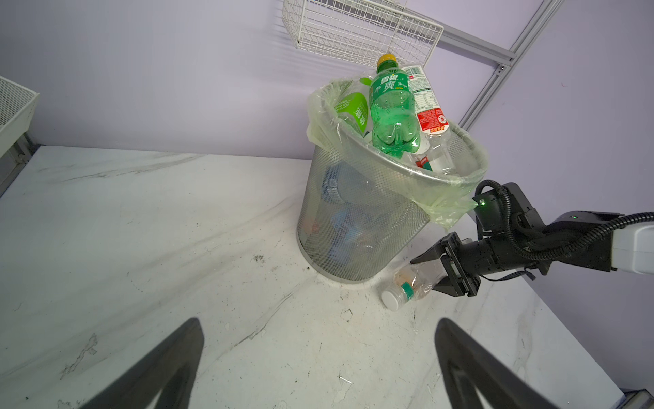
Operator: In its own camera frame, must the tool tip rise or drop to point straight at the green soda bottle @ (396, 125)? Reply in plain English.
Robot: It has to go up to point at the green soda bottle @ (396, 125).
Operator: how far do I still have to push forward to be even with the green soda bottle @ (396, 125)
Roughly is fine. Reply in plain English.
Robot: Looks like 10 inches.
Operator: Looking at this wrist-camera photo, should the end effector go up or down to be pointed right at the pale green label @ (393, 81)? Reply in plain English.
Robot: Direction: up.
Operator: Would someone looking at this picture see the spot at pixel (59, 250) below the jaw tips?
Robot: No.
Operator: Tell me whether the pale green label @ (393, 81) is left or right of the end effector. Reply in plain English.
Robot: Right, I think.
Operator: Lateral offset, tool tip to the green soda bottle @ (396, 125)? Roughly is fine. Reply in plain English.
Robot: Roughly 4 inches right.
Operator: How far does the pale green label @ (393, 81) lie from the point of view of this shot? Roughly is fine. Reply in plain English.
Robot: It's roughly 12 inches from the lens.
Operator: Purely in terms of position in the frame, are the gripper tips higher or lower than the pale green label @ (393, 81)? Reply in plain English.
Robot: In the frame, the gripper tips appear lower than the pale green label @ (393, 81).
